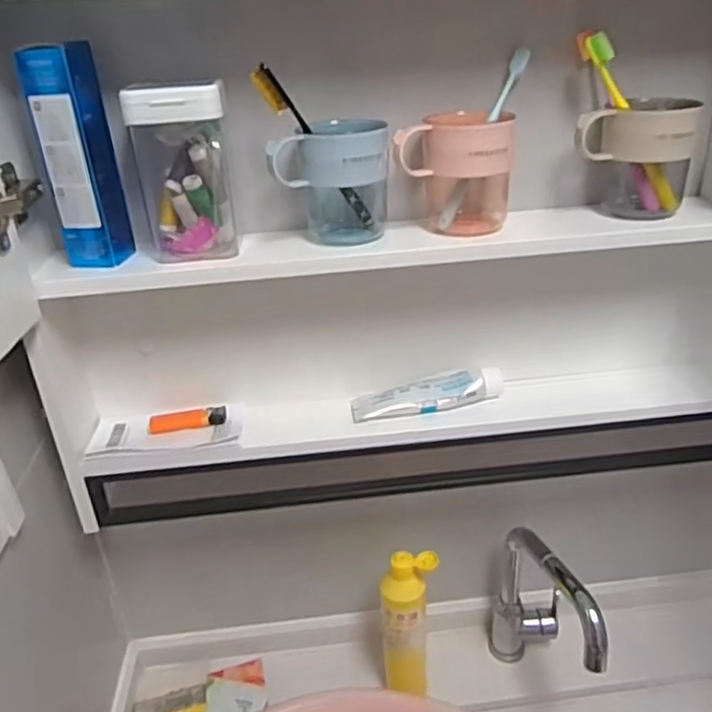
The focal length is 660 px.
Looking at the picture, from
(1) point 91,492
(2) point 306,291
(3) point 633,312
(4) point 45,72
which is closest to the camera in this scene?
(4) point 45,72

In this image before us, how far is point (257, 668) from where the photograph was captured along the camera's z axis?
2.923 feet

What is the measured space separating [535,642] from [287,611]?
35.5cm

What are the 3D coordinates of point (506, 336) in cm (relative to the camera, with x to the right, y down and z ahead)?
(19.4, -2.5, 84.4)

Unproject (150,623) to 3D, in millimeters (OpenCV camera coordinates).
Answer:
(-291, 380, 929)

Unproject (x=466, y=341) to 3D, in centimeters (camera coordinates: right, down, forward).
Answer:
(14.5, -1.9, 85.7)

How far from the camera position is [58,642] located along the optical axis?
0.698 meters

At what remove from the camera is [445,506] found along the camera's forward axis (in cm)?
97.0

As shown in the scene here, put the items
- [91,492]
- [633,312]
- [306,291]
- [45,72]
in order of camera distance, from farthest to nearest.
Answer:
1. [306,291]
2. [633,312]
3. [91,492]
4. [45,72]

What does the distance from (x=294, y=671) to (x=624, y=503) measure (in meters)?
0.528

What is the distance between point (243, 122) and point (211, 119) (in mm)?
77

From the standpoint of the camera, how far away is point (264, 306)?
836 millimetres

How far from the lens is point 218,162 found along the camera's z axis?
58.8cm

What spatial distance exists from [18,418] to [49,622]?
0.222 meters

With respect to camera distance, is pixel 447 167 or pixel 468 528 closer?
pixel 447 167

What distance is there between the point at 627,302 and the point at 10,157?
66.2cm

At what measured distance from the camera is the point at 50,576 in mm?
695

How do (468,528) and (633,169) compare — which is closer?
(633,169)

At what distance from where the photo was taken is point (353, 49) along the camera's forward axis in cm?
71.7

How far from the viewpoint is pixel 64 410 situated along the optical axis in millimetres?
658

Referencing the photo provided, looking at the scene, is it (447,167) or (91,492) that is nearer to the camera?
(447,167)

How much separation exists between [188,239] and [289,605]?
60.2 centimetres

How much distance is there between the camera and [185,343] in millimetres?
784
